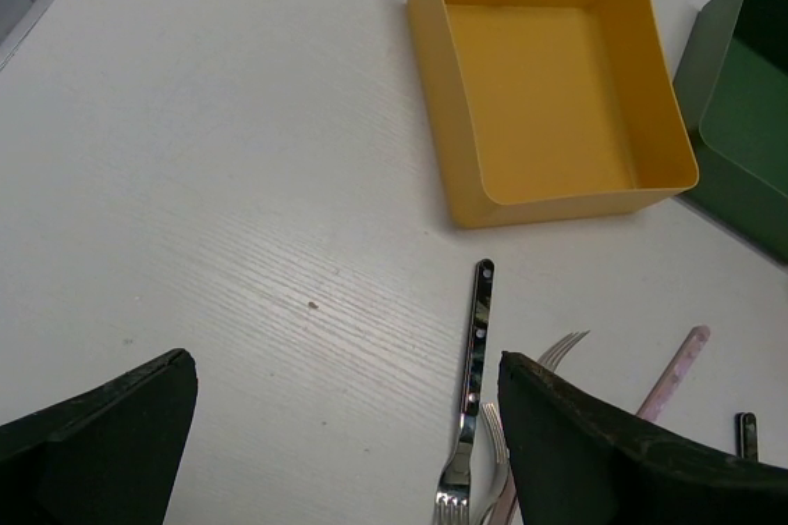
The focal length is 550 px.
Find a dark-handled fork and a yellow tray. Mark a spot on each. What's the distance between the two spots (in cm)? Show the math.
Dark-handled fork: at (472, 382), depth ~ 38.6 cm
Yellow tray: at (563, 204), depth ~ 39.1 cm
Difference in the image plane ~ 14.3 cm
Depth difference = 39.1 - 38.6 = 0.5 cm
Distance = sqrt(difference in the image plane**2 + depth difference**2) = sqrt(14.3**2 + 0.5**2) = 14.3 cm
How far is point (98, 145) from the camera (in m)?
0.36
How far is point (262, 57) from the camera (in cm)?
40.0
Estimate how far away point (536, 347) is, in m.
0.41
